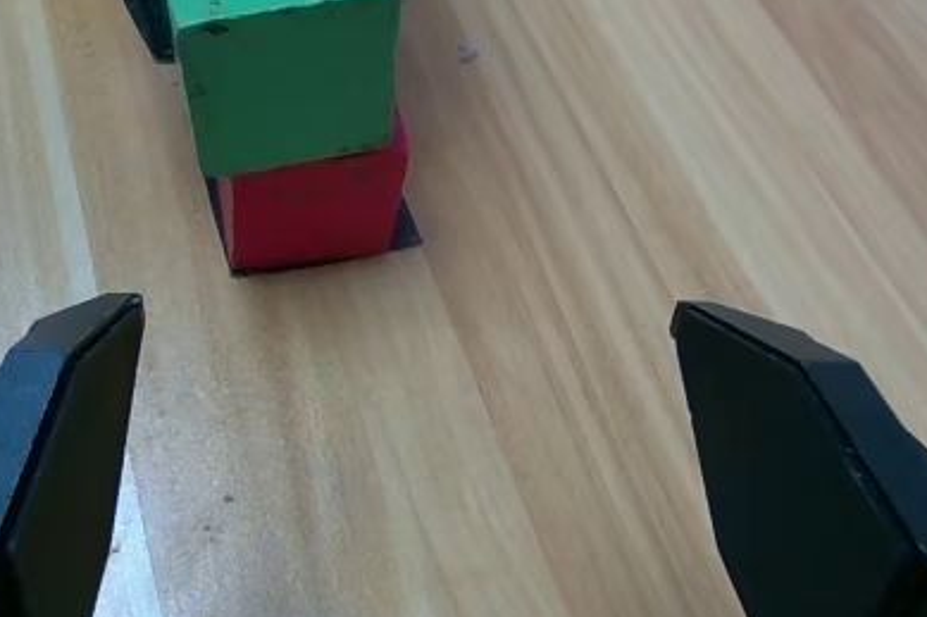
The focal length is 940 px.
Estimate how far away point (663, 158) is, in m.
0.260
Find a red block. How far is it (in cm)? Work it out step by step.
Position in the image: (313, 213)
Edges: (227, 246), (406, 174)
Span in pixels = √((406 − 227)² + (246 − 174)²) = 193 px
Real span ≈ 4.4 cm
Depth = focal length × real span / span in pixels = 940 × 4.4 / 193 = 21.4 cm
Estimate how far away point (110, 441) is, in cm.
11.4
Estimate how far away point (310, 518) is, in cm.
19.8
